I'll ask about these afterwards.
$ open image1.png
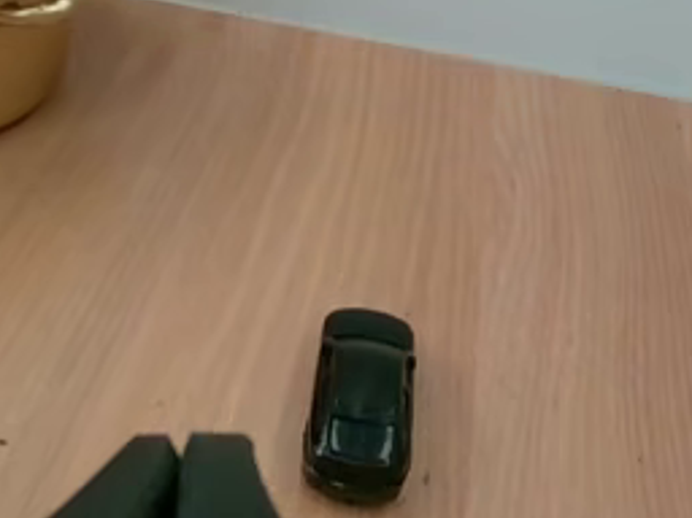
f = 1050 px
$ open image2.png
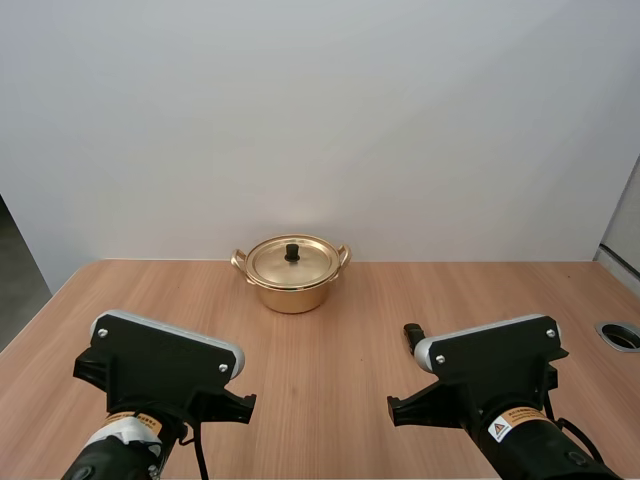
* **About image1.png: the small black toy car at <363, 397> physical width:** 2.6 cm.
